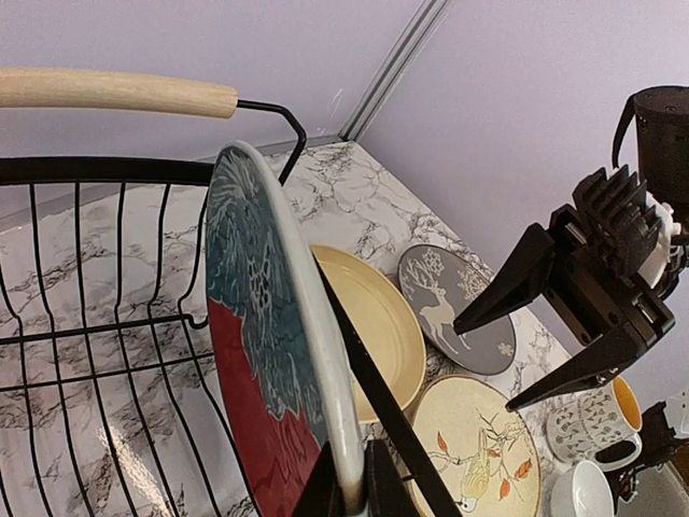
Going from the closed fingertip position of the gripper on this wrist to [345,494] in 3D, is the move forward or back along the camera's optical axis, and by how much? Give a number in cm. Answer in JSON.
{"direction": "back", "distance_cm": 2.5}

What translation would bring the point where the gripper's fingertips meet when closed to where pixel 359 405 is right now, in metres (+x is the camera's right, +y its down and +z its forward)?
(0.006, 0.072, 0.218)

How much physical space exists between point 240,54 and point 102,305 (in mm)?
314

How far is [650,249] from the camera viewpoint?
0.115 metres

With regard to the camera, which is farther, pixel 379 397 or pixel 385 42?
pixel 385 42

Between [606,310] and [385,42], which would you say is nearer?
[606,310]

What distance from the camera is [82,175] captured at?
15.5 cm

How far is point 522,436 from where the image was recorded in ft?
1.220

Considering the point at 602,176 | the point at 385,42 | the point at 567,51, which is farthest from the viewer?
the point at 385,42

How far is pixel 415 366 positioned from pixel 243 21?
42.1 centimetres

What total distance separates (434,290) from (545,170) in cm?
30.8

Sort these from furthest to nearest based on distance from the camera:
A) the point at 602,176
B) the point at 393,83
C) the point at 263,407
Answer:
the point at 393,83 > the point at 263,407 > the point at 602,176

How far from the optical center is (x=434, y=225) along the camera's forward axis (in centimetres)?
63.1

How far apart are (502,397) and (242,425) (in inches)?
12.70

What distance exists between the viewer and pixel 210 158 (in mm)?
465

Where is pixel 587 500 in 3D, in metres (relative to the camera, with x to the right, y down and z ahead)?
(0.312, 0.309, 0.341)

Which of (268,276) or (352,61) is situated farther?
(352,61)

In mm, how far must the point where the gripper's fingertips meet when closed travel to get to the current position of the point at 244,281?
95

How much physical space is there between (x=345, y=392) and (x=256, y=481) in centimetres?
13.8

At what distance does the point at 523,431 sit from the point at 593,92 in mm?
531

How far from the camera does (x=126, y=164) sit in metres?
0.171

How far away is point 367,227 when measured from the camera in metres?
0.519

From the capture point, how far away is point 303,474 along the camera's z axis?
4.72 inches

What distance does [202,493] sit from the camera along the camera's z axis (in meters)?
0.208

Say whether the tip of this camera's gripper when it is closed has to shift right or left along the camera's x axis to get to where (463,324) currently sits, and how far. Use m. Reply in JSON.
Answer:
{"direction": "right", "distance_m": 0.066}

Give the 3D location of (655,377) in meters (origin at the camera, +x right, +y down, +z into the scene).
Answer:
(0.634, 0.232, 0.550)

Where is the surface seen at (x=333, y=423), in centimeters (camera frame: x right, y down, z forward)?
(-0.4, 3.3, 7.1)
